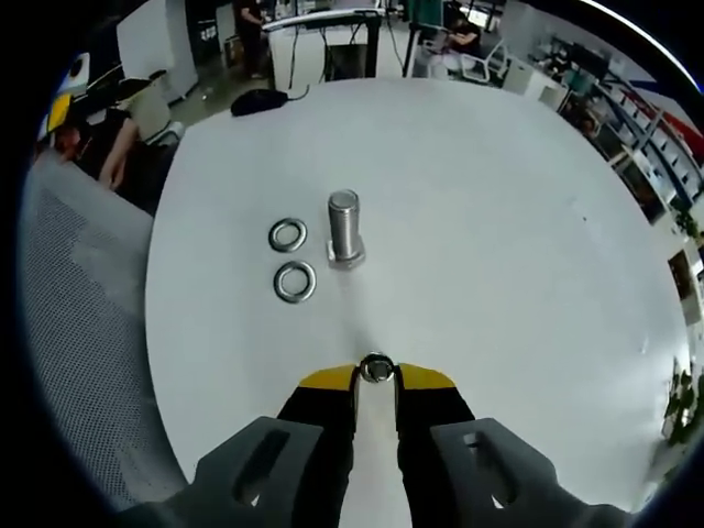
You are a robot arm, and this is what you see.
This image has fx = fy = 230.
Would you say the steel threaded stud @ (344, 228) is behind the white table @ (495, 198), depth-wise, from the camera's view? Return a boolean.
false
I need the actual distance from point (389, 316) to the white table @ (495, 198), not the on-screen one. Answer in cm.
19.3
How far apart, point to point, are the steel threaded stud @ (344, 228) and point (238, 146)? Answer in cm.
25.7
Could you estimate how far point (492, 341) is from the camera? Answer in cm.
16.5
